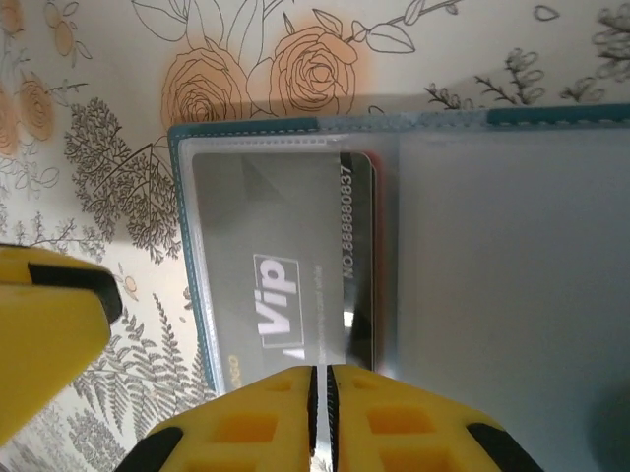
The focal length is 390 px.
### Quick one: tapping the dark grey credit card seen at <276, 265> to move it nearer the red card seen at <380, 257>. left or right side, as seen in the image?
Left

### From the camera, which is not to the left of the other, the dark grey credit card seen at <276, 265> or the red card seen at <380, 257>?
The red card

